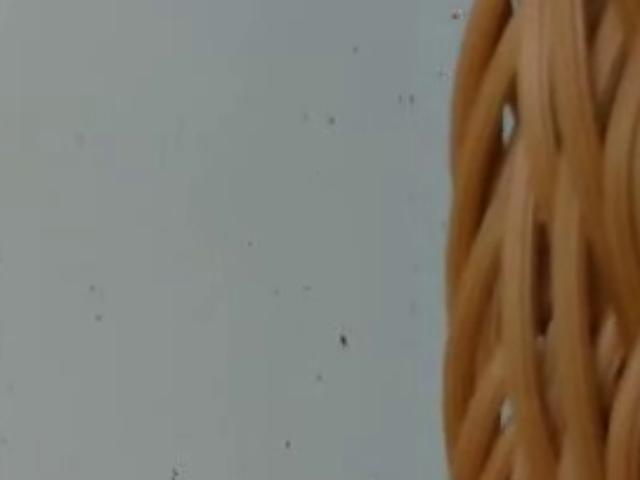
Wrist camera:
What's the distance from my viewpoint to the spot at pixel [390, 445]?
0.34 m
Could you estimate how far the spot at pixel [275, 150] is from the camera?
0.31 m
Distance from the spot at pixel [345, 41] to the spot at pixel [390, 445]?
0.09 m
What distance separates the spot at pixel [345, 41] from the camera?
0.32 m
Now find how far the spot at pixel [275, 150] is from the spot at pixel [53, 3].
0.06 m
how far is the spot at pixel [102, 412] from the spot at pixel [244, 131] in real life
0.07 m
